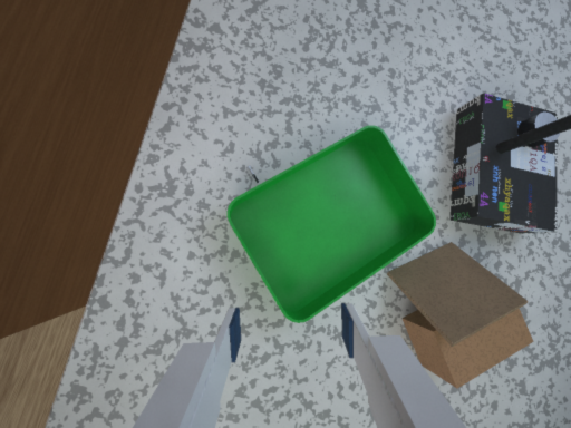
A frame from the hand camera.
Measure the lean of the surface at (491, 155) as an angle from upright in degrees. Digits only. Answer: 89
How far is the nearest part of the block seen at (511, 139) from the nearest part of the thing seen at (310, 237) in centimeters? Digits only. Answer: 4.3
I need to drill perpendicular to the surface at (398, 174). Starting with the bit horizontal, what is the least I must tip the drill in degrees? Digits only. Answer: 0
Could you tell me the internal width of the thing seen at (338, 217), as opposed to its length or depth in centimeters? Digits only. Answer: 11.5
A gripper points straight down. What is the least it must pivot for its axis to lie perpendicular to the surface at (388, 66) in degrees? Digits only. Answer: 0
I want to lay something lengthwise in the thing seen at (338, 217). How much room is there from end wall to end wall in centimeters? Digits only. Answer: 16.5
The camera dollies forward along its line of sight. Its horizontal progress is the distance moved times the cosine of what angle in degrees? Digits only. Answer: 78
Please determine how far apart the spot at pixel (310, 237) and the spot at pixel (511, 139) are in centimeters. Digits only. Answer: 21.4
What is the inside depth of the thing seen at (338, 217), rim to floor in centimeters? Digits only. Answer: 3.0
